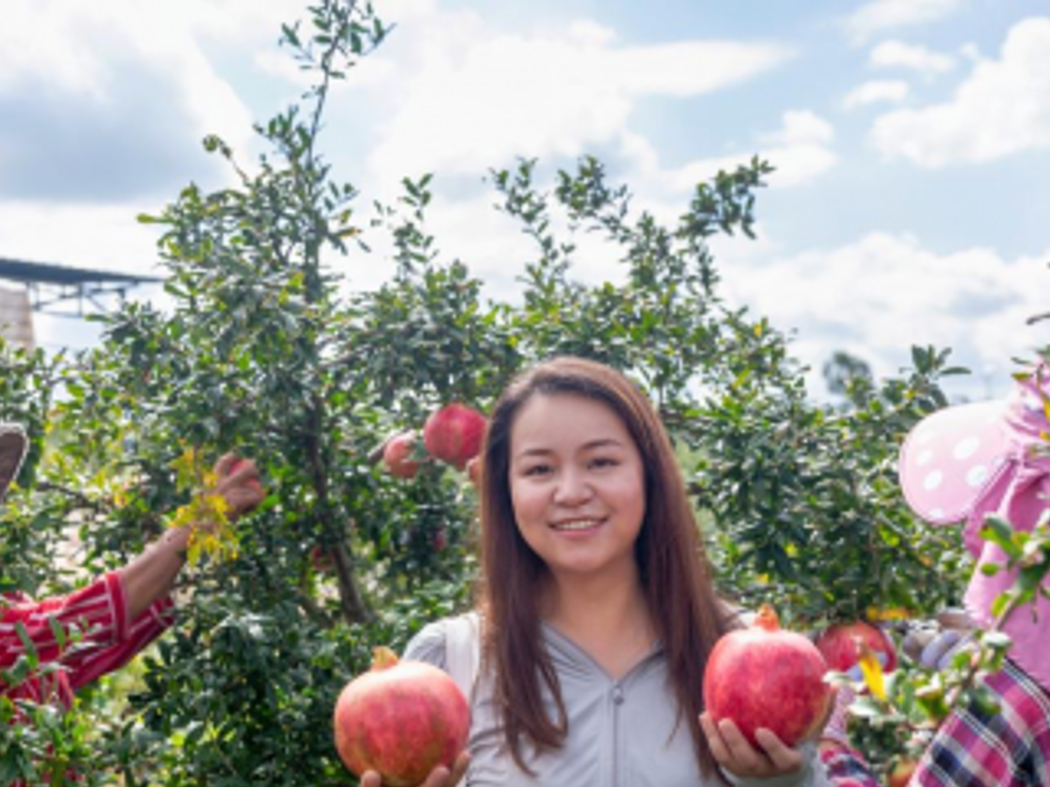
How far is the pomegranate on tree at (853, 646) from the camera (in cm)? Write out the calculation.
Edges: (818, 647), (893, 645)
Real size ≈ 13.6 cm
Size in the image = √((893 − 818)² + (647 − 645)²) = 75 px
Focal length ≈ 1250 px
Distance from the camera = focal length × real size / size in the image = 1250 × 13.6 / 75 = 226.7 cm
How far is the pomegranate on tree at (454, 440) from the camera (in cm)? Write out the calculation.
Edges: (423, 424), (481, 448)
Real size ≈ 13.5 cm
Size in the image = √((481 − 423)² + (448 − 424)²) = 63 px
Distance from the camera = focal length × real size / size in the image = 1250 × 13.5 / 63 = 267.9 cm
